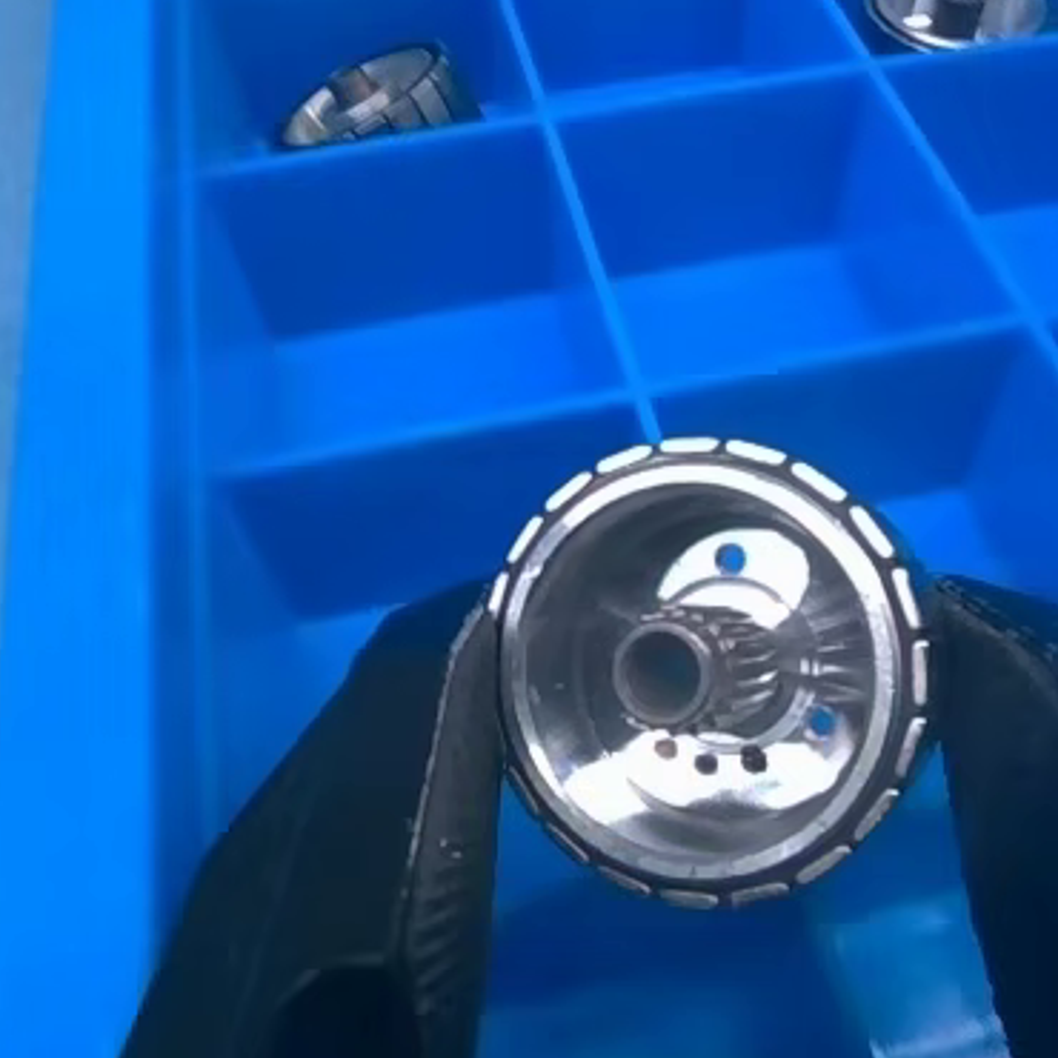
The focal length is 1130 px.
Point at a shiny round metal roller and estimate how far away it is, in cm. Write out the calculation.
Location: (713, 627)
Endpoints: (688, 438), (743, 901)
Size in the image = sqrt((743 - 688)**2 + (901 - 438)**2) = 466 px
True size ~ 4.0 cm
Distance from the camera = focal length * true size / size in the image = 1130 * 4.0 / 466 = 9.7 cm
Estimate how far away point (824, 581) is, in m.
0.099
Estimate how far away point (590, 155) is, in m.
0.168
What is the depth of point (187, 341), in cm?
12.9
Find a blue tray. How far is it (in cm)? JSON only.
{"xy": [885, 281], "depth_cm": 17.4}
